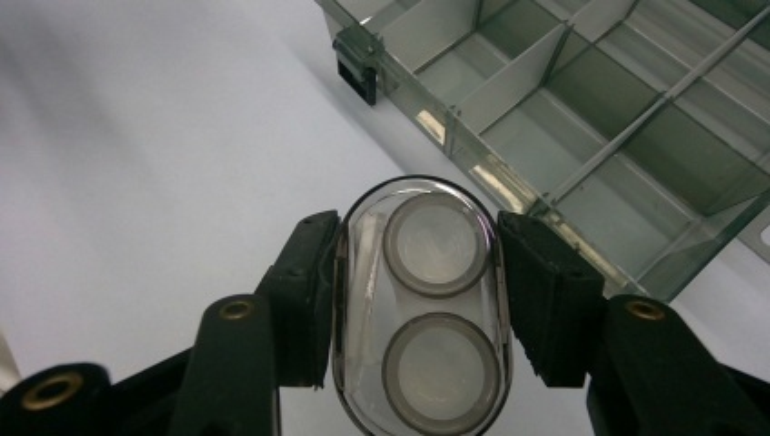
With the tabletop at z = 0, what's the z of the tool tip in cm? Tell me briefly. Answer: I'd estimate 6.5 centimeters.
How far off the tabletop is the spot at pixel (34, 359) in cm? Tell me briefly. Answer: Its height is 0.0 centimeters.
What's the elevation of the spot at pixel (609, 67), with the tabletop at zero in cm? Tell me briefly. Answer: Its height is 3.5 centimeters.
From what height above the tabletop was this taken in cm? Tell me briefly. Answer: It's 17.3 centimeters up.
